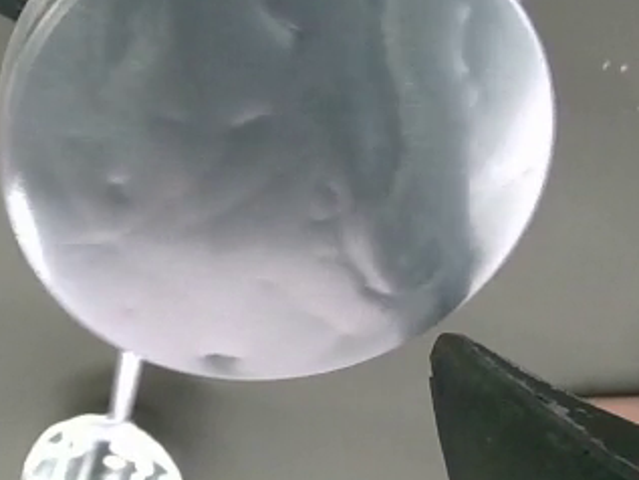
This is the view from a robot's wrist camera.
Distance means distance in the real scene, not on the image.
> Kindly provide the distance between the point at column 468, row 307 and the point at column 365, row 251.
16.1 cm
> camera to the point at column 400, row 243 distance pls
12.3 cm
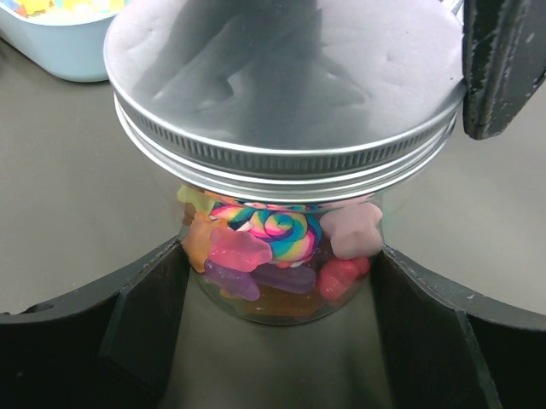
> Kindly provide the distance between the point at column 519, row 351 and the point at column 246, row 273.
7.4 cm
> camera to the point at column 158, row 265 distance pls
11.1 cm
